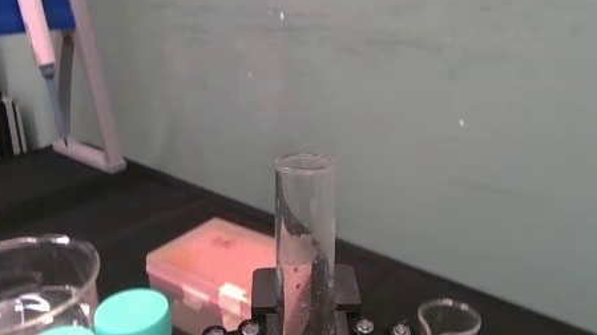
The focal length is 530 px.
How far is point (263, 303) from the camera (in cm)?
15.5
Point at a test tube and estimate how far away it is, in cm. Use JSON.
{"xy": [303, 313], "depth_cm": 15.3}
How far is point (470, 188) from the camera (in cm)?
73.7
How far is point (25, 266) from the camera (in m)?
0.31
